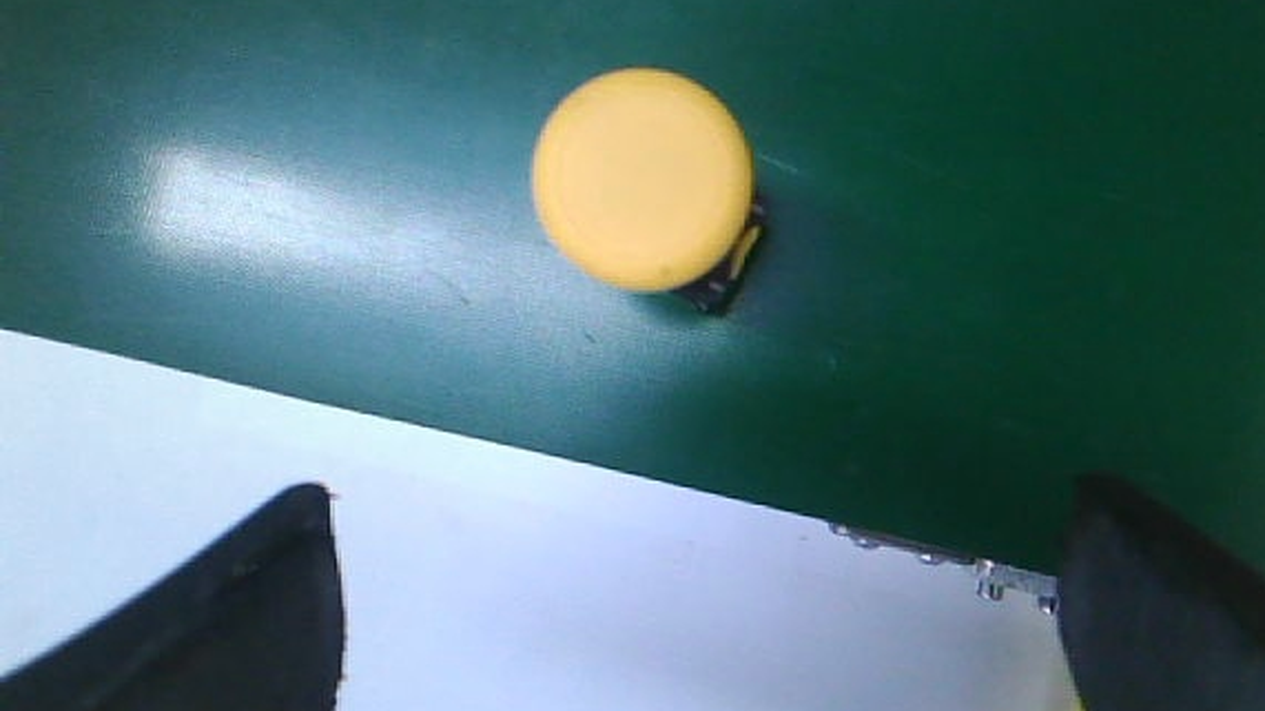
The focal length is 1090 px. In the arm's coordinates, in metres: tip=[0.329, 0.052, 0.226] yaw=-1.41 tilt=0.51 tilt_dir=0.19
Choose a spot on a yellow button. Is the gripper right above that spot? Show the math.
Yellow button: pixel (643, 165)
Spot straight below the gripper: (739, 493)
Error right in the picture ~ -0.014 m
Error up in the picture ~ 0.058 m
Picture right, in the arm's axes = (cos(yaw), sin(yaw)) = (cos(-1.41), sin(-1.41)) = (0.160, -0.987)
Picture up, in the arm's axes = (-sin(yaw), cos(yaw)) = (0.987, 0.160)
Move = error right * picture right + error up * picture up = -0.014 * (0.160, -0.987) + 0.058 * (0.987, 0.160) = (0.055, 0.023) m
New position = tip + move = (0.329, 0.052) + (0.055, 0.023) = (0.384, 0.075) m
Length of the move = sqrt(0.055**2 + 0.023**2) = 0.060 m
Lined up (within 0.02 m)? 0.060 >= 0.02, so no
